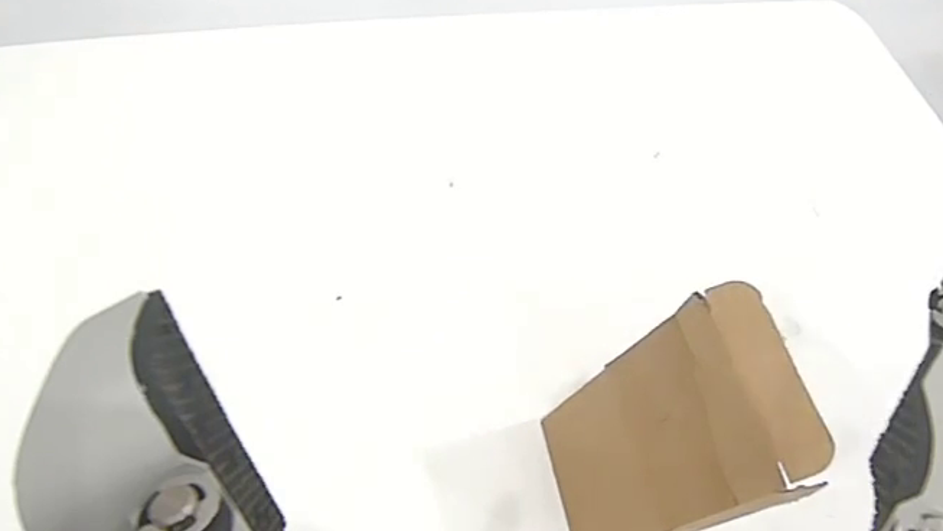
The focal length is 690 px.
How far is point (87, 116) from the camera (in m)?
0.351
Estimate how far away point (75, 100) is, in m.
0.353
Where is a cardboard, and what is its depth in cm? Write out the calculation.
Pixel: (704, 427)
Edges: (651, 332), (712, 524)
Apparent size = √((712 - 651)² + (524 - 332)²) = 201 px
Real size ≈ 8.1 cm
Depth = focal length × real size / apparent size = 690 × 8.1 / 201 = 27.8 cm
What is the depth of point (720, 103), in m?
0.599
